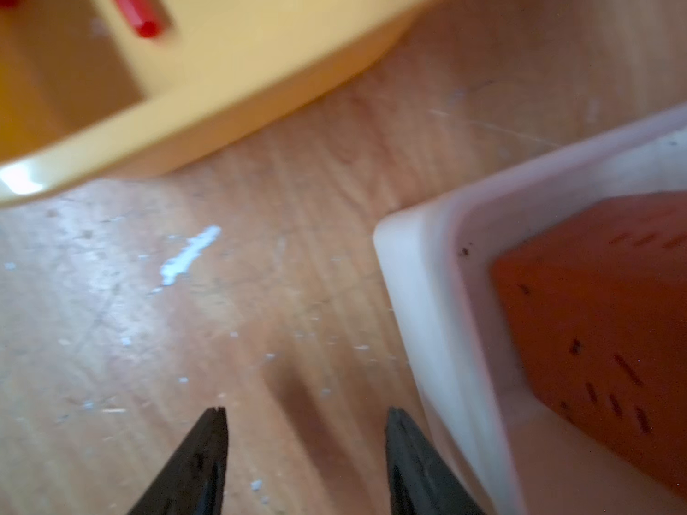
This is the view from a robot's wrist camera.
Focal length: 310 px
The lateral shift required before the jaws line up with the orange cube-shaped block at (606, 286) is 72 mm right.
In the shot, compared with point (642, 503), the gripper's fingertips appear higher.
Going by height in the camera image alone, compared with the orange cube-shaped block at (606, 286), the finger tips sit lower.
